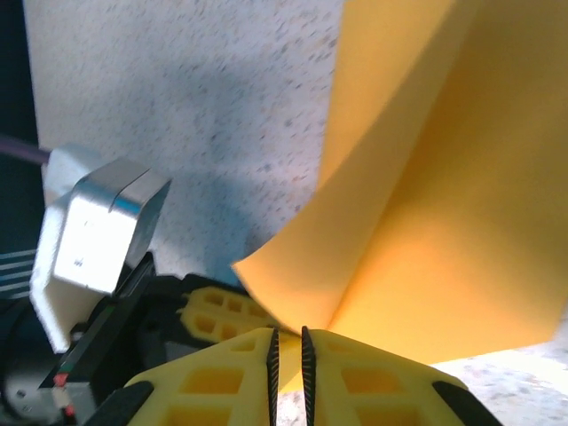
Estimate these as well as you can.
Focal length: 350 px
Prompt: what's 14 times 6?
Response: 84

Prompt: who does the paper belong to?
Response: can't tell from the photo

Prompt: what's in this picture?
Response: an orange-yellow sheet with a curled edge lies on a speckled surface, with yellow and black gripper fingers at the bottom and some silver and black hardware on the left.

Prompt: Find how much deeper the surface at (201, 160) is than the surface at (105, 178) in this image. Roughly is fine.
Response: 0.11m

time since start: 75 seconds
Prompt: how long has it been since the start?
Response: 75 seconds

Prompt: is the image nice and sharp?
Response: not really, it looks a bit soft and blurry in places.

